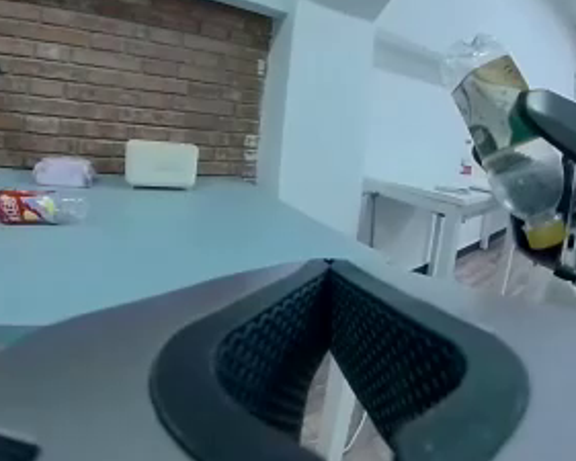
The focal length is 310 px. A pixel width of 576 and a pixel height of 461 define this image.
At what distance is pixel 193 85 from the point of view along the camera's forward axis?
100.5 cm

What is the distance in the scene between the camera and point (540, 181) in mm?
181

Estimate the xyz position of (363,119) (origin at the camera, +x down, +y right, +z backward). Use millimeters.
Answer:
(-441, 310, -1183)

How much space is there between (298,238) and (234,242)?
131mm

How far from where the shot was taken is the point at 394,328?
0.086m

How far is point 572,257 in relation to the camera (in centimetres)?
18.7

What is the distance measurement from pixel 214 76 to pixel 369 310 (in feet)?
3.711

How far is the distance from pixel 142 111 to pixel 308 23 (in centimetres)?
66.9

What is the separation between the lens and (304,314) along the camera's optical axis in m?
0.110

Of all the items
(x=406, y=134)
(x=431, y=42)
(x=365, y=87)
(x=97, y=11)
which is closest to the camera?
(x=97, y=11)

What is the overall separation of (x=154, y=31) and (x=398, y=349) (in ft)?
3.754

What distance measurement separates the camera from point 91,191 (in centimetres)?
78.3

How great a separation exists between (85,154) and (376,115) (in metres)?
1.299

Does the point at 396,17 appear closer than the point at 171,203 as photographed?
No

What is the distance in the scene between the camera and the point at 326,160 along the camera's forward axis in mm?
1162

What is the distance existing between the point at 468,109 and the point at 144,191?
858 mm

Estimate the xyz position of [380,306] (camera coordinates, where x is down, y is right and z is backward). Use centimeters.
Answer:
(2.3, 2.6, -9.2)

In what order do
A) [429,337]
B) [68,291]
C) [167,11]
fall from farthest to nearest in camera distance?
[167,11] → [68,291] → [429,337]

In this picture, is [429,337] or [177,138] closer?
[429,337]

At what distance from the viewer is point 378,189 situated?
55.18 inches

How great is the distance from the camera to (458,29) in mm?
1438

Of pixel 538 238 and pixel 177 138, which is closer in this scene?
pixel 538 238

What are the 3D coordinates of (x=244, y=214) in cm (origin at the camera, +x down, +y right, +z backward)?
(-3.8, -10.7, -79.1)
